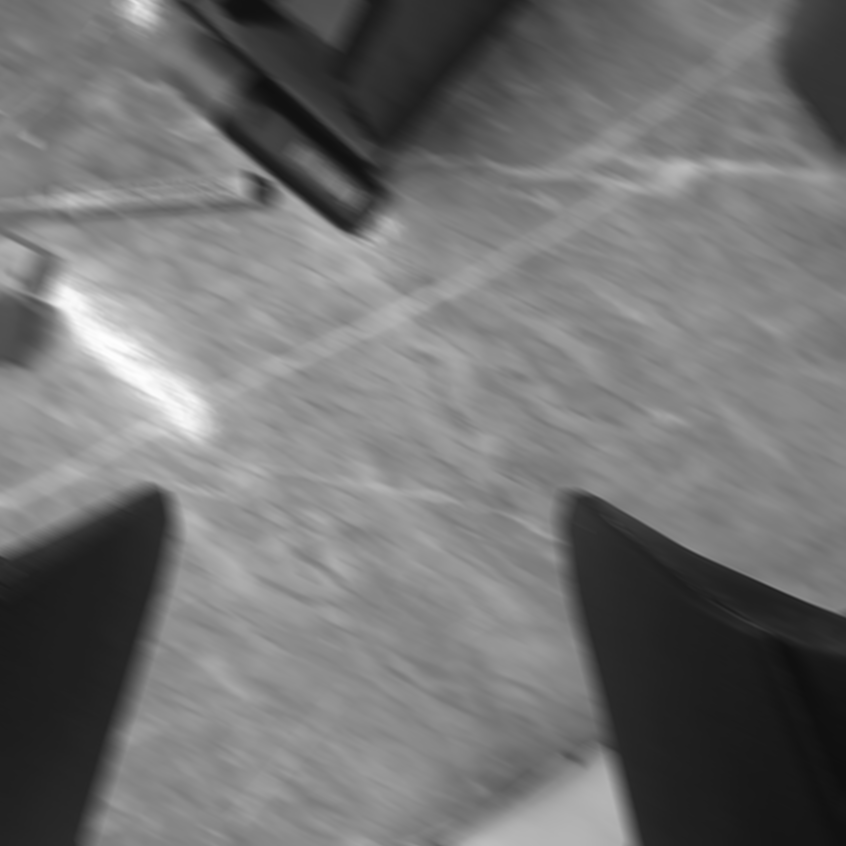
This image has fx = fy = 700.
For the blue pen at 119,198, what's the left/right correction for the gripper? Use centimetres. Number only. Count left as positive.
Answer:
+11.3
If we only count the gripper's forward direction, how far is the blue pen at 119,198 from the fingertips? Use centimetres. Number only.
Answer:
18.3
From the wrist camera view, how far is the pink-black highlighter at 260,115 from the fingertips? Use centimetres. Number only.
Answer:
20.4
